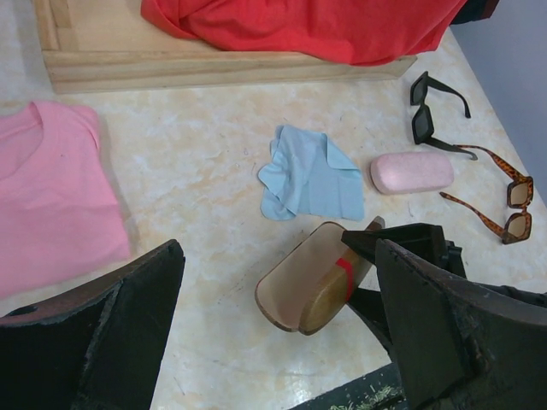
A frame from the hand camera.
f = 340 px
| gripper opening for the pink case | 6.3 centimeters. |
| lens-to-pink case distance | 49.7 centimeters. |
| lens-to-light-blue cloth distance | 47.6 centimeters. |
